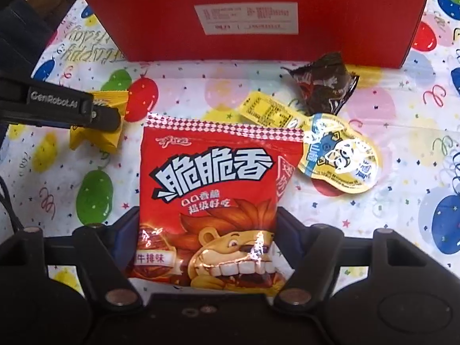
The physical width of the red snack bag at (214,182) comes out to 64 millimetres.
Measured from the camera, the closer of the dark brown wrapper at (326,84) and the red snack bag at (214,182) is the red snack bag.
